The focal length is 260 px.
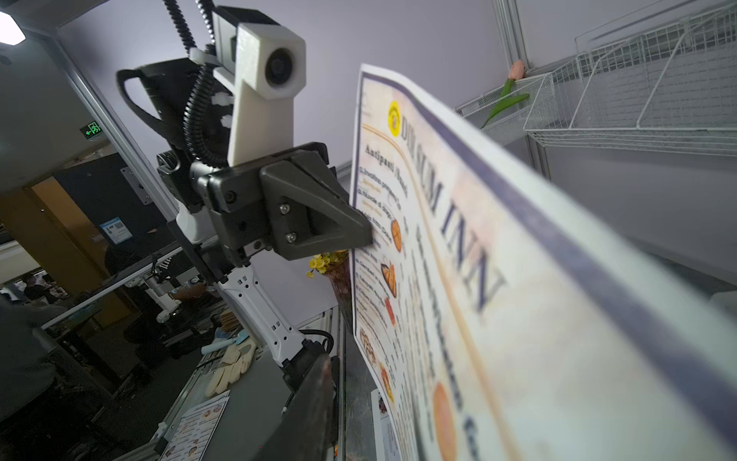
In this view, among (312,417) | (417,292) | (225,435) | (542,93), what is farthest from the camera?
(225,435)

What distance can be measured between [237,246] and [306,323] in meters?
0.77

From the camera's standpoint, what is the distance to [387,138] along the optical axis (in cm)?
10.7

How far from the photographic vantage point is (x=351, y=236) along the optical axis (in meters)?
0.15

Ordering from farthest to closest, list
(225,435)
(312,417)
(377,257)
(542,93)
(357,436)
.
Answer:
(225,435)
(542,93)
(357,436)
(377,257)
(312,417)

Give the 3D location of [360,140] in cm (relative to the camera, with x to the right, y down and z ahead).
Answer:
(-0.5, -4.2, 13.9)

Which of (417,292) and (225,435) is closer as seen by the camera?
(417,292)

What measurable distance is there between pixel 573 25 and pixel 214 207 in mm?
712

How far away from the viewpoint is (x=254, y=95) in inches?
5.95

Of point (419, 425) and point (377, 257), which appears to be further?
point (377, 257)

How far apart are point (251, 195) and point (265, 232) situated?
26mm

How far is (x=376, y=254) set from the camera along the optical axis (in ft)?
0.49

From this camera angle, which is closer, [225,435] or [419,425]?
[419,425]

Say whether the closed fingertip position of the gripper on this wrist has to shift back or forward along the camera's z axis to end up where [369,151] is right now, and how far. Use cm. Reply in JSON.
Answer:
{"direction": "forward", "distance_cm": 3.5}

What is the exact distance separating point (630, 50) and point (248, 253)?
0.64m

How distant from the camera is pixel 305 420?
0.06m

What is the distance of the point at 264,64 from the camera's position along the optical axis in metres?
0.14

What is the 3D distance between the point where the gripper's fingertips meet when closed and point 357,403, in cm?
52.5

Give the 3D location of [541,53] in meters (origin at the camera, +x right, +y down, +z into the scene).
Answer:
(0.406, -0.376, 0.611)

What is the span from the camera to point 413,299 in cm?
10.7

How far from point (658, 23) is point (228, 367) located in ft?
3.96

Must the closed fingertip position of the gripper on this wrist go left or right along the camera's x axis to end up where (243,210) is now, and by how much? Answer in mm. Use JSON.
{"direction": "left", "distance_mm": 79}

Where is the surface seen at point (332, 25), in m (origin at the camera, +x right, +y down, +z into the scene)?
(-0.090, -0.446, 0.622)

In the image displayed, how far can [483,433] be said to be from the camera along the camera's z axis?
64mm

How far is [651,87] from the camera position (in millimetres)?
425

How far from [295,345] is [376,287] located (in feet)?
1.39

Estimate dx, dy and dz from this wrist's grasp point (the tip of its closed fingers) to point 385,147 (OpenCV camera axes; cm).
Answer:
(0.6, -8.2, 1.6)
